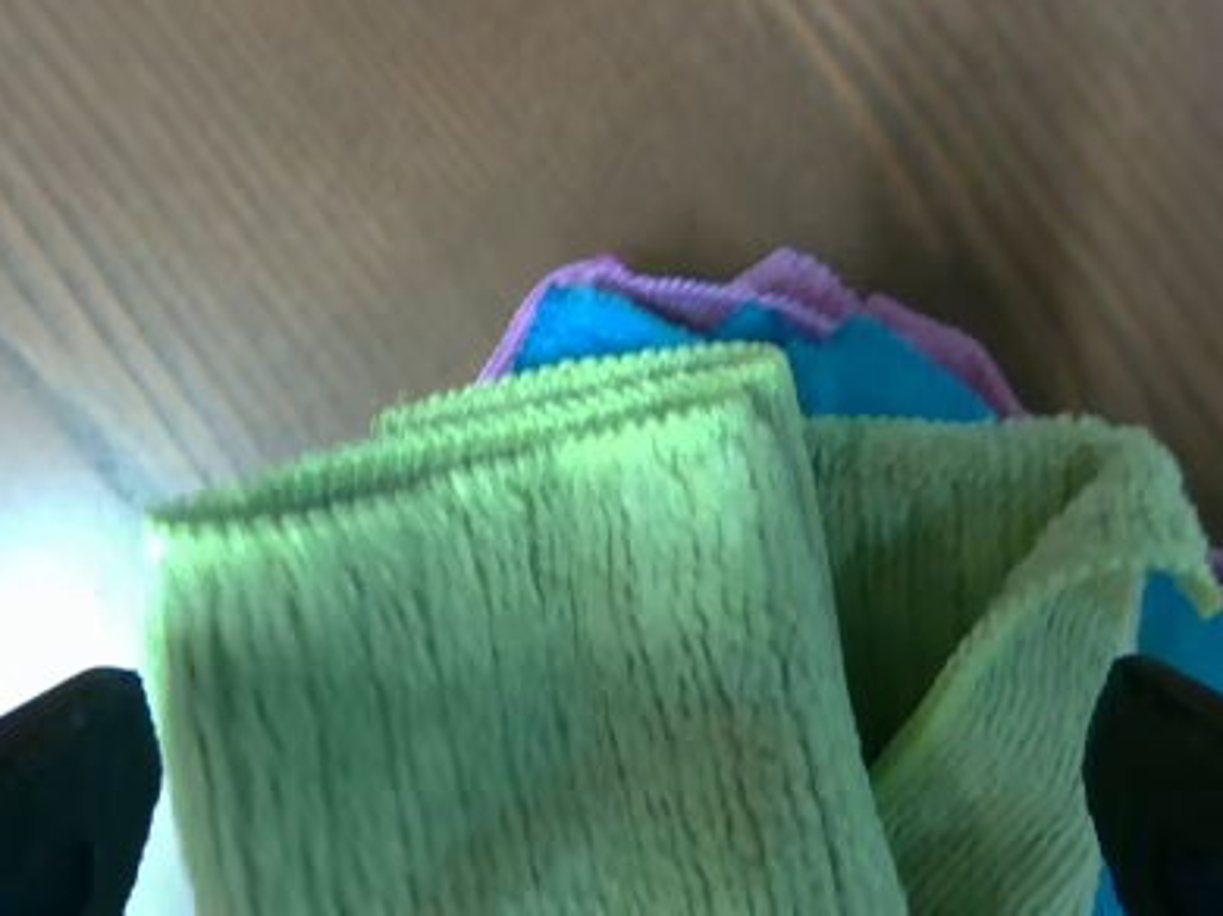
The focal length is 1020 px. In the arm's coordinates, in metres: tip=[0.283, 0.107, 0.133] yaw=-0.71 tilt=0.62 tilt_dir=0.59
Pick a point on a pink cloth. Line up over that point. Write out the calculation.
Pink cloth: at (691, 305)
Where the gripper would land: (554, 668)
Gap right in the picture ≈ 0.031 m
Gap up in the picture ≈ 0.054 m
Picture right, in the arm's axes = (cos(yaw), sin(yaw)) = (cos(-0.71), sin(-0.71)) = (0.758, -0.652)
Picture up, in the arm's axes = (-sin(yaw), cos(yaw)) = (0.652, 0.758)
Move = gap right × picture right + gap up × picture up = 0.031 × (0.758, -0.652) + 0.054 × (0.652, 0.758) = (0.059, 0.021) m
Goal = tip + move = (0.283, 0.107) + (0.059, 0.021) = (0.342, 0.128) m
Length of the move = √(0.059² + 0.021²) = 0.063 m
Lined up already (within 0.02 m)? 0.063 ≥ 0.02, so no
